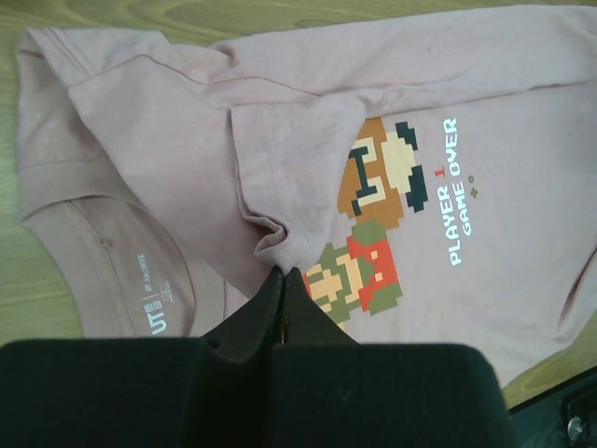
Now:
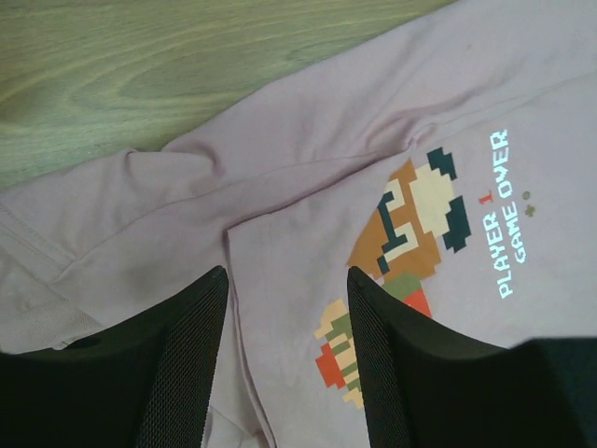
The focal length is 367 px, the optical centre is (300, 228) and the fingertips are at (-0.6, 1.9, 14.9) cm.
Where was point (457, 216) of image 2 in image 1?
[417, 181]
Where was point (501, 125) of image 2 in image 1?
[451, 114]
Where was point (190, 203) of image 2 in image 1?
[206, 87]
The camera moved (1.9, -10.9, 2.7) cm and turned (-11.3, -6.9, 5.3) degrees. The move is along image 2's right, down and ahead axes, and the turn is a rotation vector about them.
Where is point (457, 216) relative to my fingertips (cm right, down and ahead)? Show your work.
Match in image 1: (417, 181)
Lens distortion: small
With the camera's turn undone = (417, 181) rotated by (11.3, 6.9, -5.3) degrees = (466, 86)
Shift in y = 86 - 216 = -130 px
Pixels from centre = 86 - 228 = -142 px
Depth = (focal length * move down - pixels from centre * move ahead) / shift = (367 * (-10.9) - (-142) * 2.7) / (-130) = (-4000.3 - (-383.4)) / (-130) = -3616.9 / (-130) = 27.8 cm
Right of the camera = (x - centre x) * depth / focal length = (457 - 300) * 27.8 / 367 = 11.9 cm
Down from the camera = (y - centre y) * depth / focal length = (216 - 228) * 27.8 / 367 = -0.9 cm
From the fingertips = (right, down, depth) - fingertips = (11.9, -0.9, 27.8) - (-0.6, 1.9, 14.9) = (12.5, -2.8, 12.9) cm
Between the fingers? no
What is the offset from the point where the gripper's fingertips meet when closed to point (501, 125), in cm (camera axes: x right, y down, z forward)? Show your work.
Match in image 1: (451, 114)
Lens distortion: small
With the camera's turn undone = (451, 114) rotated by (11.3, 6.9, -5.3) degrees = (506, -1)
Shift in y = -1 - 125 = -126 px
Pixels from centre = -1 - 228 = -229 px
Depth = (focal length * move down - pixels from centre * move ahead) / shift = (367 * (-10.9) - (-229) * 2.7) / (-126) = (-4000.3 - (-618.3)) / (-126) = -3382 / (-126) = 26.8 cm
Right of the camera = (x - centre x) * depth / focal length = (501 - 300) * 26.8 / 367 = 14.7 cm
Down from the camera = (y - centre y) * depth / focal length = (125 - 228) * 26.8 / 367 = -7.5 cm
From the fingertips = (right, down, depth) - fingertips = (14.7, -7.5, 26.8) - (-0.6, 1.9, 14.9) = (15.3, -9.4, 11.9) cm
Between the fingers? no
